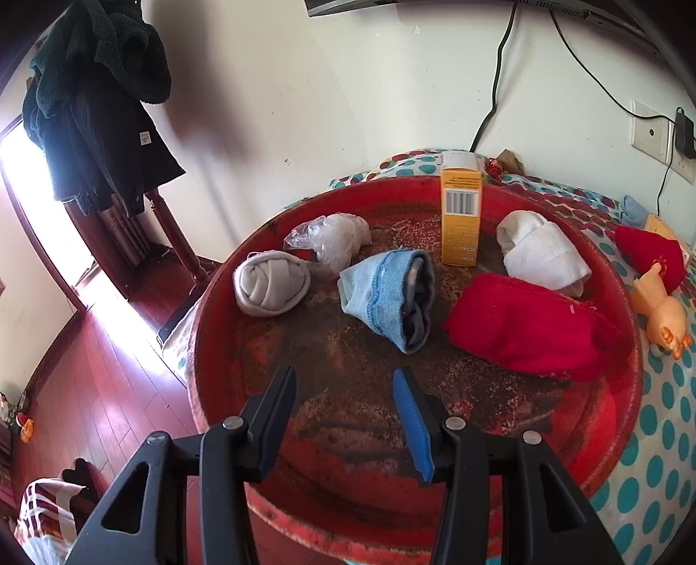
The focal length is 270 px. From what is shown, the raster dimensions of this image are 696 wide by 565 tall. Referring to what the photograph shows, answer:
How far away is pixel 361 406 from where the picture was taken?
14.6cm

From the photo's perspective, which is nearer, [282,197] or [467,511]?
[467,511]

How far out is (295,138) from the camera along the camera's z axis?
1.777 ft

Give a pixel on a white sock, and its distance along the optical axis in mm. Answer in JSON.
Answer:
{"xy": [540, 252], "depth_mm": 153}

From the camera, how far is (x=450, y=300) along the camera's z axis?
0.188 m

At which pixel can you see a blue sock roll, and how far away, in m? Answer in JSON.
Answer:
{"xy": [386, 295], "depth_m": 0.143}

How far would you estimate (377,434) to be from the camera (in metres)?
0.131

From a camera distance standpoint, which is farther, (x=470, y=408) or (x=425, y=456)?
(x=470, y=408)

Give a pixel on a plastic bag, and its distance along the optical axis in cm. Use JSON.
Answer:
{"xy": [329, 239], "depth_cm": 20.4}

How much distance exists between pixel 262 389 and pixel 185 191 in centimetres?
118.7

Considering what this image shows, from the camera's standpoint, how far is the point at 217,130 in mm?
632

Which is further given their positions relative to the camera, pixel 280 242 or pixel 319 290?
pixel 280 242

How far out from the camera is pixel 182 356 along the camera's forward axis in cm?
40.0

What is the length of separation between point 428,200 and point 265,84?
1.688 ft

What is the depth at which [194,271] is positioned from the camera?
931mm

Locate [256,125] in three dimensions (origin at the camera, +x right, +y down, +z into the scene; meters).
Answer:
(-0.226, -0.454, 0.560)

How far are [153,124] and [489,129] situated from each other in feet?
2.822

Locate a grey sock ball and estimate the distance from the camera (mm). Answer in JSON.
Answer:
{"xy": [269, 282], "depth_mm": 182}

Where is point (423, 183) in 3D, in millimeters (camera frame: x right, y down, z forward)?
(89, -130, 268)

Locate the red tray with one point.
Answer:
[608, 417]

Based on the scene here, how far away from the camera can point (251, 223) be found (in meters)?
0.885

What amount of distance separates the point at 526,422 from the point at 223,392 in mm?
185

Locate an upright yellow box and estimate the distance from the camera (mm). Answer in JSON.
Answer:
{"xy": [462, 213], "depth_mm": 176}
